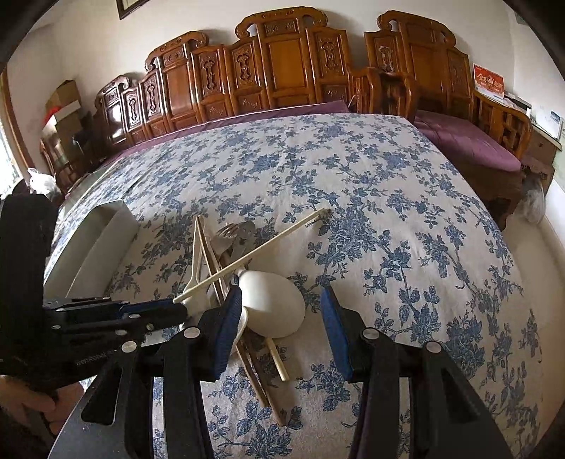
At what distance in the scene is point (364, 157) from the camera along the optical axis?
1.094 ft

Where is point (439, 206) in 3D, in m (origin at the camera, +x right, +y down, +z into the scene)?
(0.211, -0.043, 0.233)

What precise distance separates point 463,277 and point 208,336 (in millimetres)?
232

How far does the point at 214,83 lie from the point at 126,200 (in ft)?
3.440

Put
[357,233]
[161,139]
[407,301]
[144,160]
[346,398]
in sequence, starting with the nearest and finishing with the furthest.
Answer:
[346,398] → [407,301] → [357,233] → [144,160] → [161,139]

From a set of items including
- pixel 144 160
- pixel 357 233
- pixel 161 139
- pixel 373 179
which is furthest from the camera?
pixel 161 139

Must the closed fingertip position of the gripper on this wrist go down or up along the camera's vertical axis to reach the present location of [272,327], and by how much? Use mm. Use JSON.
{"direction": "down", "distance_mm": 33}

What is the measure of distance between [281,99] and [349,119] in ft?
2.446

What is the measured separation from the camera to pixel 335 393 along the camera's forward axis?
0.126m

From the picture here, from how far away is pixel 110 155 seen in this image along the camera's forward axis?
135.4cm

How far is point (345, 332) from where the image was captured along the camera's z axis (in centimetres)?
7.9

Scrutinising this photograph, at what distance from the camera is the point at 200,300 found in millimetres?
178

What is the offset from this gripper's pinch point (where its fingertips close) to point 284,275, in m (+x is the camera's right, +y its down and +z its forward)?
(0.002, -0.001, 0.076)

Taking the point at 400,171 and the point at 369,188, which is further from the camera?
the point at 400,171

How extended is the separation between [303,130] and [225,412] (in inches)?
20.30

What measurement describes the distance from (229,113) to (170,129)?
0.461 metres

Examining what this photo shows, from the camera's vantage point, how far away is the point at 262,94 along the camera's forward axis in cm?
102.9

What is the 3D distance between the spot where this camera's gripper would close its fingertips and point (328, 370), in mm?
73

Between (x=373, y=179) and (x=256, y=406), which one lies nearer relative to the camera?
(x=256, y=406)

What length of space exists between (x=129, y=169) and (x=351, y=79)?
106.0 centimetres

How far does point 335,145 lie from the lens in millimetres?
379

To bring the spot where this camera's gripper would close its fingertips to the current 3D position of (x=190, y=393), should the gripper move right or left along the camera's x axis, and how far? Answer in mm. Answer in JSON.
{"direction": "left", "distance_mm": 28}

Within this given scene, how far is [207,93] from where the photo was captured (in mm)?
1052

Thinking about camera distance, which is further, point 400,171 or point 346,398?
point 400,171

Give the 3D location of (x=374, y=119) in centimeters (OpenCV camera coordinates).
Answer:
(24.3, -30.9, 46.8)

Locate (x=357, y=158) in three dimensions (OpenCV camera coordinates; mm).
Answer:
(129, -135, 334)

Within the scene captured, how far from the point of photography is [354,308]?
0.171 metres
